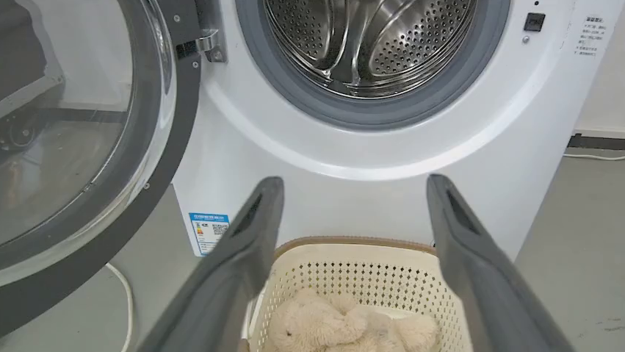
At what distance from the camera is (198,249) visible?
707 millimetres

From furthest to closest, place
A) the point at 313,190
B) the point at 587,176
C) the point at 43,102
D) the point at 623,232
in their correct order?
the point at 587,176, the point at 623,232, the point at 313,190, the point at 43,102

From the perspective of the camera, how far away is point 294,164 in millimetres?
563

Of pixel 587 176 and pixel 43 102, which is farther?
pixel 587 176

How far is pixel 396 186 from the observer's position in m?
0.560

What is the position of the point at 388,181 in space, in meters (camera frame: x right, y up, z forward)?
(0.119, -0.009, 0.555)

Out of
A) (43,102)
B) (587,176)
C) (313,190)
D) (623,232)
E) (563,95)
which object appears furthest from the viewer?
(587,176)

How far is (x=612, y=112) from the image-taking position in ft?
3.121

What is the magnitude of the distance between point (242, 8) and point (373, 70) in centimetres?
47.3

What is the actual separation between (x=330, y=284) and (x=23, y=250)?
41.3 centimetres

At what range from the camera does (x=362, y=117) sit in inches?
20.66

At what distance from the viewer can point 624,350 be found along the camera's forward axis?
0.537 meters

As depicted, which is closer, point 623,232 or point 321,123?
point 321,123

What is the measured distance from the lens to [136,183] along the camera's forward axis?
34.0cm

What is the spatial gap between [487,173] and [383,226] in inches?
7.71

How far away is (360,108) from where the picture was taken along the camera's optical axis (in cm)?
52.8

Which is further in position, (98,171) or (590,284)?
(590,284)

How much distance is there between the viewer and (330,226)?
62.8 cm

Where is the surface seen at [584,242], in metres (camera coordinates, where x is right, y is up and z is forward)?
(0.616, -0.155, 0.734)

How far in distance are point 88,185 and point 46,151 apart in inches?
1.94

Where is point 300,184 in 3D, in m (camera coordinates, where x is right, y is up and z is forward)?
(-0.020, -0.013, 0.582)

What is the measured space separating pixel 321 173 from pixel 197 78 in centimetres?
21.9

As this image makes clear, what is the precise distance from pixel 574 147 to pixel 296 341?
1.044 m
